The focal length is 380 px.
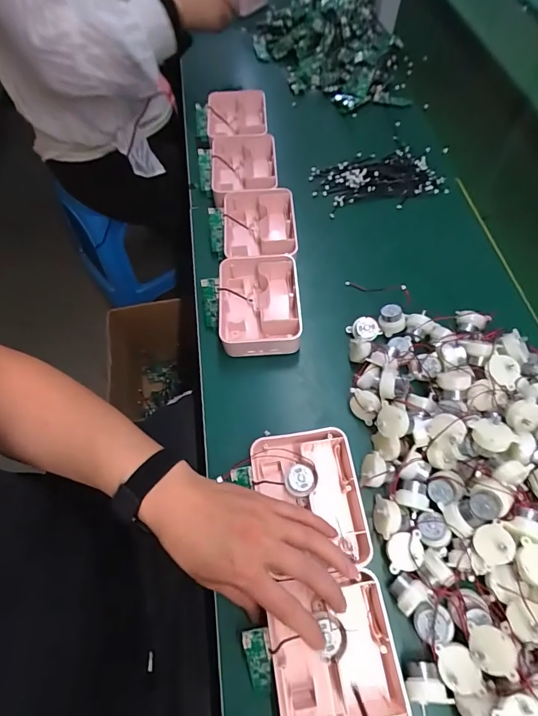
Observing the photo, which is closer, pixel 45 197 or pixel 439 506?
pixel 439 506

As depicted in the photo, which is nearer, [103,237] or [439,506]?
[439,506]

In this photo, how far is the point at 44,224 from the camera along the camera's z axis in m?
1.371

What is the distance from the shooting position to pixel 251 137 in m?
0.600

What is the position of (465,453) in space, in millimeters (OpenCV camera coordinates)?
(194, 94, 376)

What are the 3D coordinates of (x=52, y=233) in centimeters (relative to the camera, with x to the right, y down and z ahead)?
(-78.0, -45.0, 137.1)

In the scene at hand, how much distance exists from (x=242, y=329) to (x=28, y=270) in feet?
4.487

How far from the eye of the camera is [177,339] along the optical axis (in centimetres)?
118.2

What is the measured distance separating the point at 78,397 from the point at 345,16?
0.835 meters

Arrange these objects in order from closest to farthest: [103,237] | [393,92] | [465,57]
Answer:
[393,92] → [465,57] → [103,237]

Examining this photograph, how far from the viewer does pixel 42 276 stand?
146.5 centimetres

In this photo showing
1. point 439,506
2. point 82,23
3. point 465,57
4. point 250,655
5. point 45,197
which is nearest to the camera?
point 250,655

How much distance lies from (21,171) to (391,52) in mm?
1197

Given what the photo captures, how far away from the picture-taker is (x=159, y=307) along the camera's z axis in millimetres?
1146

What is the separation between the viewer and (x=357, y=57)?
0.713 metres

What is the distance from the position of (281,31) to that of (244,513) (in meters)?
0.901

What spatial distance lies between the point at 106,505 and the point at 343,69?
81.9cm

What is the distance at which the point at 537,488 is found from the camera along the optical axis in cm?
35.6

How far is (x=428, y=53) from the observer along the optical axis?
776 millimetres

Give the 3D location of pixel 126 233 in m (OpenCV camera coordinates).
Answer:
(-0.396, -0.345, 1.056)

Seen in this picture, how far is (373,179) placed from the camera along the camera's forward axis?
594 millimetres

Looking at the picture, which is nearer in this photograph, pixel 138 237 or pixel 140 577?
pixel 140 577

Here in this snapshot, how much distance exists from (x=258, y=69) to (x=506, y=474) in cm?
81.3
